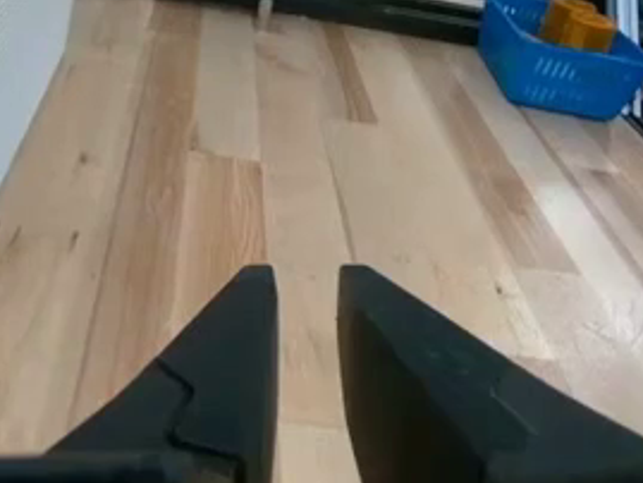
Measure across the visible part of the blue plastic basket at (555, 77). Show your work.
True size ≈ 15.0 cm
Opposite edges: (480, 29), (631, 97)
Size in the image = sqrt((631 - 480)^2 + (97 - 29)^2) = 166 px
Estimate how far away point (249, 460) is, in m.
0.062
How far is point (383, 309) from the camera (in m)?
0.090
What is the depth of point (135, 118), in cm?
49.7
